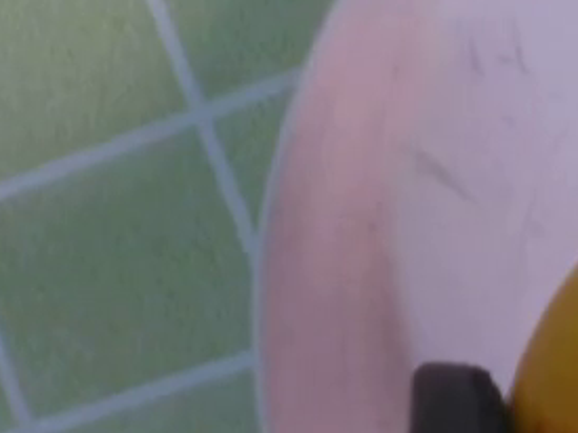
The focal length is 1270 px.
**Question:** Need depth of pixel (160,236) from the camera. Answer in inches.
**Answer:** 8.2 inches

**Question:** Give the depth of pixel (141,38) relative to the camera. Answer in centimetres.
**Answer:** 20.5 centimetres

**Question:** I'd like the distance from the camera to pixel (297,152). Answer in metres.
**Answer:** 0.179 metres

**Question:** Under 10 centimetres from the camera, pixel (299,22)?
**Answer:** No

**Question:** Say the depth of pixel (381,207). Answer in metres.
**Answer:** 0.194 metres

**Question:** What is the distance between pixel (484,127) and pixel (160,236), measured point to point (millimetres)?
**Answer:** 56 millimetres

